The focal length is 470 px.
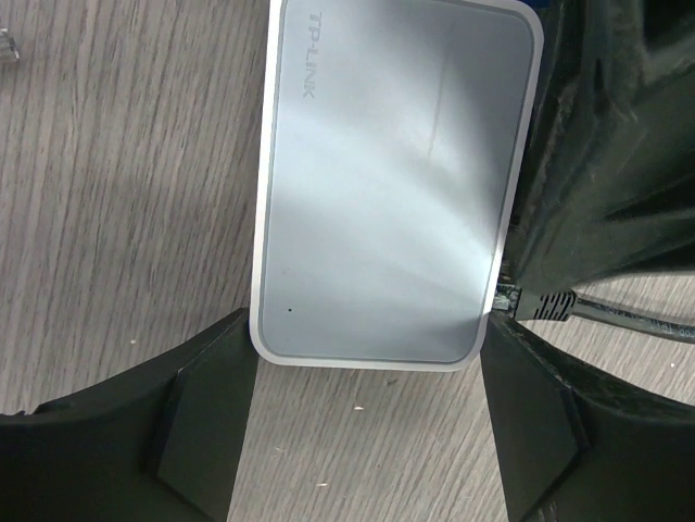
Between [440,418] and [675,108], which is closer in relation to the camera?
[675,108]

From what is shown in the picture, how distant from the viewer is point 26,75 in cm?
12.9

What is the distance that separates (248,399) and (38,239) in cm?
7.7

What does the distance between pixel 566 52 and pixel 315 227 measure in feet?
0.240

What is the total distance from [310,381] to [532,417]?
86 millimetres

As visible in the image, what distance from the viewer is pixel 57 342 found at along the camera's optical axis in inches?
5.92

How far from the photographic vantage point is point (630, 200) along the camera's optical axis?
95 millimetres

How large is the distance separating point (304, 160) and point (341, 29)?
0.032 metres

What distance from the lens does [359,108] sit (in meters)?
0.116

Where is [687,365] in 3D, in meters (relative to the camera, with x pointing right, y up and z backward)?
(0.136, -0.042, -0.177)

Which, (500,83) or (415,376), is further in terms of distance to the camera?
(415,376)

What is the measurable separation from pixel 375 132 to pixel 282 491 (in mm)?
134

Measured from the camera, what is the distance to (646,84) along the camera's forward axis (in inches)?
2.73

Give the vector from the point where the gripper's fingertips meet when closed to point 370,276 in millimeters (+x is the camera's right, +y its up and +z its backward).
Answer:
(1, 14, 20)

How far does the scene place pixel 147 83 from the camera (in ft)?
0.432

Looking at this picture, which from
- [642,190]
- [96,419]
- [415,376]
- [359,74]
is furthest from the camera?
[415,376]

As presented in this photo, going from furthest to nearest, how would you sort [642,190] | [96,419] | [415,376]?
[415,376] > [642,190] > [96,419]

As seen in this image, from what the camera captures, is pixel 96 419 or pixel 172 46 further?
pixel 172 46

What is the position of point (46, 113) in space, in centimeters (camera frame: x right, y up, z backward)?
(-8.2, 4.0, -13.2)

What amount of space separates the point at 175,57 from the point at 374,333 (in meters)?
0.094

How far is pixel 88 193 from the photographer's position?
0.139 meters

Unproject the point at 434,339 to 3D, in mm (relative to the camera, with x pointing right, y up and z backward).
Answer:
(26, -23, -137)

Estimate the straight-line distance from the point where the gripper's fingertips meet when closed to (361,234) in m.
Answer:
0.035

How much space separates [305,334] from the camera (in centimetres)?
13.2

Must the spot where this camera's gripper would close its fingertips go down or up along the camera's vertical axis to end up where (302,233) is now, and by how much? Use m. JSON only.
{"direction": "up", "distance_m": 0.026}

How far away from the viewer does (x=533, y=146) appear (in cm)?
12.3

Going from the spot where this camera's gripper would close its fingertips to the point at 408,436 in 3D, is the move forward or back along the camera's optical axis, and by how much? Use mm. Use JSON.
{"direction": "forward", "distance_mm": 24}
